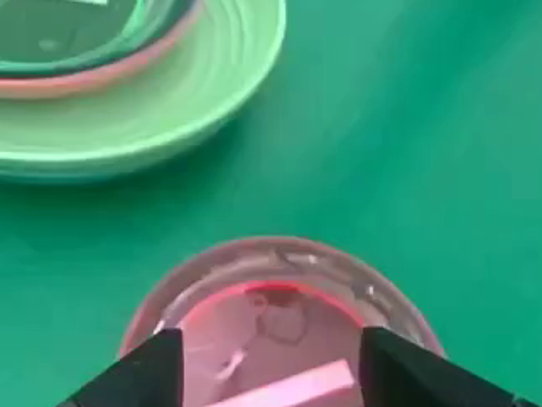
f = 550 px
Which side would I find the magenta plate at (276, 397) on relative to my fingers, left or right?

Right.

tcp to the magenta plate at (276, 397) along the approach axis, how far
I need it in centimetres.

11cm.

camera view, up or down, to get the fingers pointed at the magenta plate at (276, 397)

Down.

